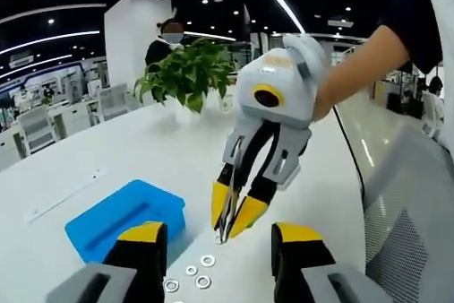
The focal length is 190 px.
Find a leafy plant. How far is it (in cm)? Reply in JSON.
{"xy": [199, 67], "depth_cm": 61.7}
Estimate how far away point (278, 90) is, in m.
0.143
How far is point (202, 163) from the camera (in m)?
0.461
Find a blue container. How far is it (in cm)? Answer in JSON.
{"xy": [139, 202], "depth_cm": 31.3}
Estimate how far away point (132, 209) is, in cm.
30.1
